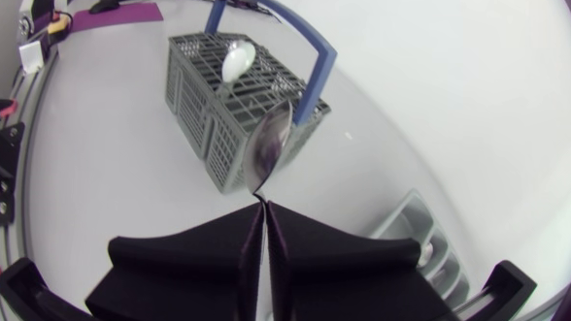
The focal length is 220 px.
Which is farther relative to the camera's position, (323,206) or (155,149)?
(323,206)

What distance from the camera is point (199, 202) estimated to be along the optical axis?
26.4cm

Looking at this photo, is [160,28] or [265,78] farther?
[160,28]

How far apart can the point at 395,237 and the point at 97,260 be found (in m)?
0.462

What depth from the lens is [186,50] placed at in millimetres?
255

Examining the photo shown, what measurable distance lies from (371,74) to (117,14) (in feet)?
2.995

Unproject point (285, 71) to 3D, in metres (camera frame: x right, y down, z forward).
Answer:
(0.002, -0.130, 0.304)

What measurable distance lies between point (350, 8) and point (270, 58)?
0.576 meters

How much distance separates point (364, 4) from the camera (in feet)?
1.958

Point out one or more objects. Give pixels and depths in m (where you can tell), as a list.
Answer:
- spoon (269, 144)
- basket (209, 101): 0.226 m

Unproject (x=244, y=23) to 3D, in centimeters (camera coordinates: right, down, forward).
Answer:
(-15.0, -52.5, 72.0)

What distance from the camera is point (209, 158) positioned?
0.897 feet

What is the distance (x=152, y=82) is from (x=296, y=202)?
342mm

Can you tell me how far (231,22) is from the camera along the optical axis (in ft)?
2.229

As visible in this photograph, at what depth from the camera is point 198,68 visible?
0.234m

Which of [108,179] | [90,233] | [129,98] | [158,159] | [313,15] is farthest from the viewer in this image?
[313,15]

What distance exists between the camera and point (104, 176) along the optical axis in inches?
8.56

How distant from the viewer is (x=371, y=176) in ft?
1.456
